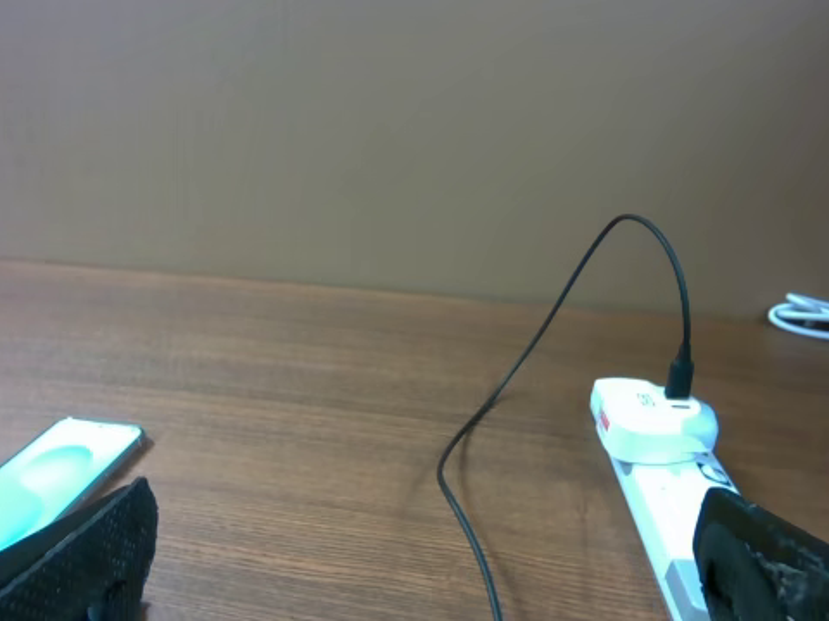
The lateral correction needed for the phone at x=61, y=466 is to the left.
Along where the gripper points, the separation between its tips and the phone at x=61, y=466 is 208 mm.
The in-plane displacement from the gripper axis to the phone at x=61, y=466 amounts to 235 mm to the left and 168 mm down.
